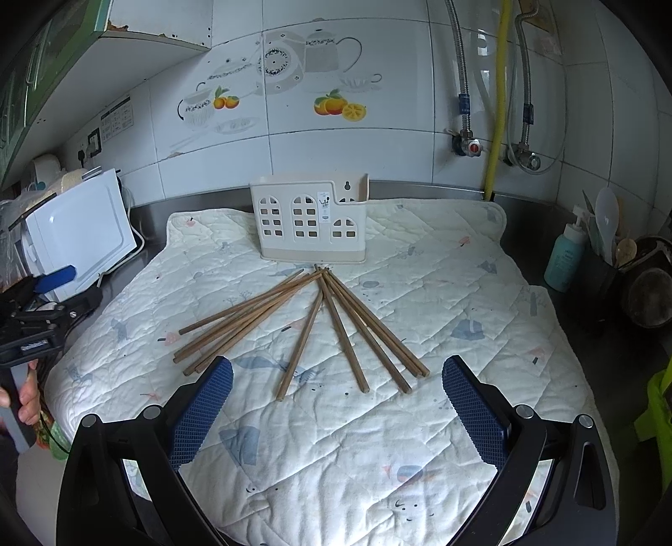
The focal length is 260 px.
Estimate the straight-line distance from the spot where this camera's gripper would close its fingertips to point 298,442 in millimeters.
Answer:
120

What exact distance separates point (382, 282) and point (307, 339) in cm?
15.1

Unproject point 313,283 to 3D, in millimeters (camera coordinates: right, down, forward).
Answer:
(-33, -3, 389)

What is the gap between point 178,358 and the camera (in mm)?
265

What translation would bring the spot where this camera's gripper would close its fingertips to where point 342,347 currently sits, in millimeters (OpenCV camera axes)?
(6, 33, 153)

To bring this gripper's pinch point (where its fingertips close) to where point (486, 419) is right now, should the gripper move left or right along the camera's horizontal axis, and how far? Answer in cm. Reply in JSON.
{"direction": "right", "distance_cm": 4.8}

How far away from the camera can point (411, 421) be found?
201 millimetres

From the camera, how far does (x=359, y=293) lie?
0.36 metres

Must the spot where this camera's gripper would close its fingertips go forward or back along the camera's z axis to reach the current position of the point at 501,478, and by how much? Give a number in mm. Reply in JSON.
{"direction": "back", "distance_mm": 90}

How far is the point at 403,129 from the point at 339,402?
470mm

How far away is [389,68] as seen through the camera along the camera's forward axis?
1.138 feet

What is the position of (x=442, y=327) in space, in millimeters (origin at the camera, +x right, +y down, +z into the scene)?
(131, 51, 296)

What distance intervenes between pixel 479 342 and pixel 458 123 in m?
0.41

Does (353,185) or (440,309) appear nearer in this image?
(440,309)

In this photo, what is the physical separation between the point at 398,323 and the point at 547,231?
0.46 m

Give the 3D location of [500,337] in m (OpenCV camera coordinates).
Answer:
(0.203, 0.064, 0.269)

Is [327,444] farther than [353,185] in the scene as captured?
No

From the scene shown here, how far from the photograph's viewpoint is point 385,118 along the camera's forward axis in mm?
410

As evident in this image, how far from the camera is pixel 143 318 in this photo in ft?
1.08

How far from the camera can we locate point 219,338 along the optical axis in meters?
0.30

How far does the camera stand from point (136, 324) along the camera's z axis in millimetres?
316

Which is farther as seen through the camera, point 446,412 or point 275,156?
point 275,156

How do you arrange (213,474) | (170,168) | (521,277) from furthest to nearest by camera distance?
1. (170,168)
2. (521,277)
3. (213,474)

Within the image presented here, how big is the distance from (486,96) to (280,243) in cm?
50.0

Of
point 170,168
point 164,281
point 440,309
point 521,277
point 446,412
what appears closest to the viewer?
point 446,412

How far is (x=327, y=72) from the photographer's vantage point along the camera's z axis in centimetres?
36.7

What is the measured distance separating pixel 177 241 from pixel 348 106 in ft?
1.65
